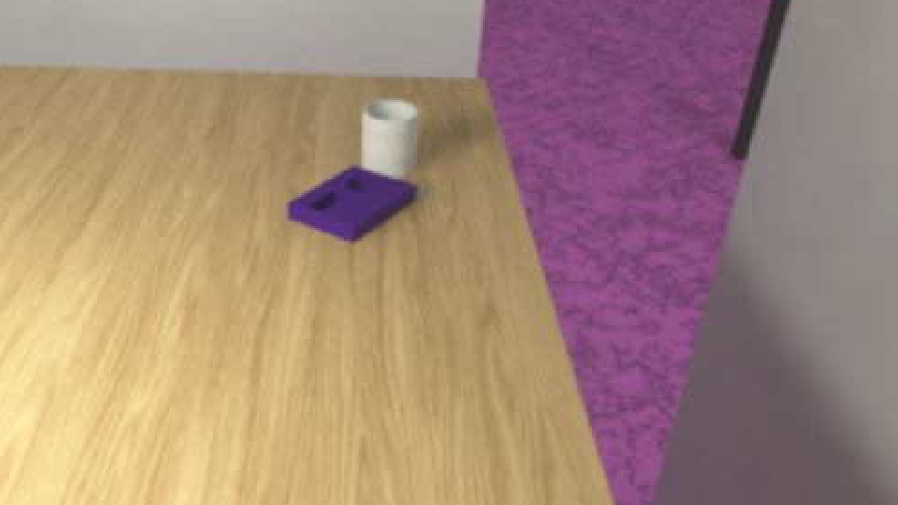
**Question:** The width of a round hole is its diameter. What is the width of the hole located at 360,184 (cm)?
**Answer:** 2.8 cm

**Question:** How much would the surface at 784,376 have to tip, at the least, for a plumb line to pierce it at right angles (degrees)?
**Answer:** 90 deg

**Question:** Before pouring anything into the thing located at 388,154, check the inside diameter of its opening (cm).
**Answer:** 4.9 cm

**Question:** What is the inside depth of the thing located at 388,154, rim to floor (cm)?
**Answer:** 5.4 cm

